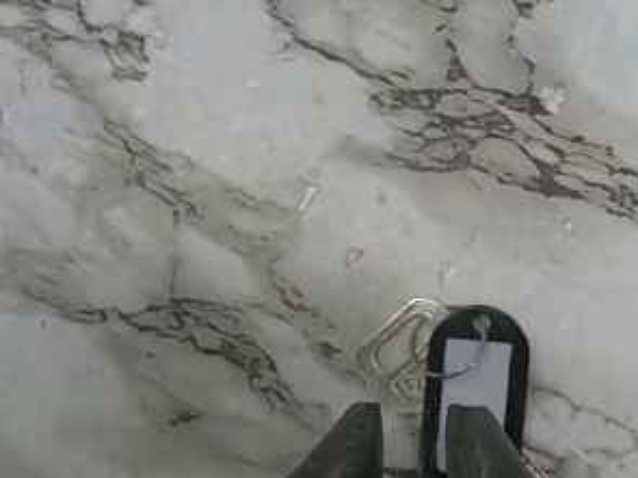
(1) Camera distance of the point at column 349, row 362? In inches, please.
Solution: 7.5 in.
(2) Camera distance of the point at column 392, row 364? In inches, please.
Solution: 7.4 in.
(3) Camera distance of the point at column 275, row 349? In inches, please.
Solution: 7.6 in.
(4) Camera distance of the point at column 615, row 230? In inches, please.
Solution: 7.1 in.
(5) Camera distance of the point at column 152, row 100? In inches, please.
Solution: 8.2 in.
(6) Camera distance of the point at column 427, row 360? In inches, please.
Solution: 7.3 in.
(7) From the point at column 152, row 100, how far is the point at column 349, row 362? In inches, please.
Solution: 3.0 in.
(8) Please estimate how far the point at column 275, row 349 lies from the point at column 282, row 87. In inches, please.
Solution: 2.3 in.
